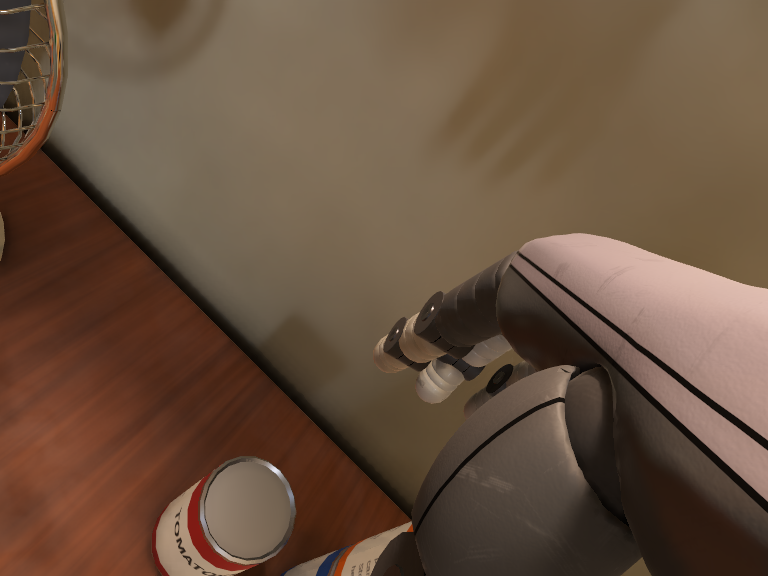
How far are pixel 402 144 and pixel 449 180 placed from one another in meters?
0.044

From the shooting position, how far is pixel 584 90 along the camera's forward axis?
0.337 meters

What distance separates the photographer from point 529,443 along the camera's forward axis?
74 millimetres

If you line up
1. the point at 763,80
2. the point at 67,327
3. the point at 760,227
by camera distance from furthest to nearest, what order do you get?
the point at 67,327 → the point at 760,227 → the point at 763,80

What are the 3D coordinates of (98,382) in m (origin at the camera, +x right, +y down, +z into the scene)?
(-0.247, 0.082, 0.468)

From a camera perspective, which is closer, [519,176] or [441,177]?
[519,176]

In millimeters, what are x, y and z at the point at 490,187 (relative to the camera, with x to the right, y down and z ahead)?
(77, -73, 393)

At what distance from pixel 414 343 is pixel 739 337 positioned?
0.120 metres

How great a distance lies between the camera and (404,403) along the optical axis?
536mm

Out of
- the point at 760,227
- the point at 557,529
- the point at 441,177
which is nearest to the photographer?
the point at 557,529

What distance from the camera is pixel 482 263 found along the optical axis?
1.395ft

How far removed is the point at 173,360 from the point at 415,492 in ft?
0.962

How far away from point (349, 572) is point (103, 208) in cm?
44.8

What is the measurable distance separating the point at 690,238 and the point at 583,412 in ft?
1.092

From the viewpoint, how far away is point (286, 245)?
0.501 metres

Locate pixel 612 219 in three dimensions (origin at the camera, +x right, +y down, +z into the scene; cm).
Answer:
(15.5, -4.7, 36.8)

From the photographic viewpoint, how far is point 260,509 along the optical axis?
0.391 metres

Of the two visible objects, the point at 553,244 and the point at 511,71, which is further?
the point at 511,71

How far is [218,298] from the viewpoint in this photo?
0.576 metres

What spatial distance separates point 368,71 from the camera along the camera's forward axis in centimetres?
38.9

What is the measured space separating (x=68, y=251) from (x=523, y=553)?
548 millimetres

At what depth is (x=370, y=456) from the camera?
0.598 m

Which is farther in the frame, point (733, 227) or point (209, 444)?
point (209, 444)
